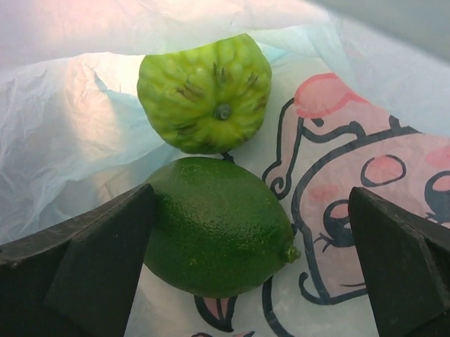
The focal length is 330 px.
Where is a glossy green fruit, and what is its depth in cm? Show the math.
Location: (203, 85)
Edge pixels: (196, 48), (220, 152)
Apparent span = √((220 - 196)² + (152 - 48)²) = 107 px
Actual span ≈ 5.4 cm
Distance = focal length × actual span / apparent span = 330 × 5.4 / 107 = 16.7 cm
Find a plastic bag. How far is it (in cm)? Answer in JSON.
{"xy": [331, 131], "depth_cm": 18.9}
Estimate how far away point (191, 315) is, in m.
0.19
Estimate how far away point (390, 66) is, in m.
0.18
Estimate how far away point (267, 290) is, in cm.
17.9
